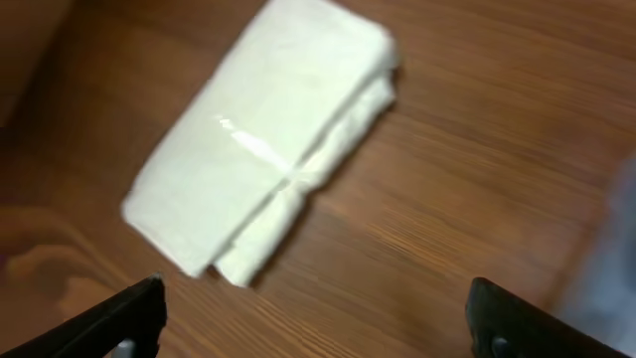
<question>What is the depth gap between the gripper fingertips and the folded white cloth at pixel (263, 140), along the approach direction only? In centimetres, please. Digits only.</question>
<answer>26.0</answer>
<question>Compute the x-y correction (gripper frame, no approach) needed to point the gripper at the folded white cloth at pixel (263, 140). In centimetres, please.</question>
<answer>left: 5.9 and down: 4.3</answer>
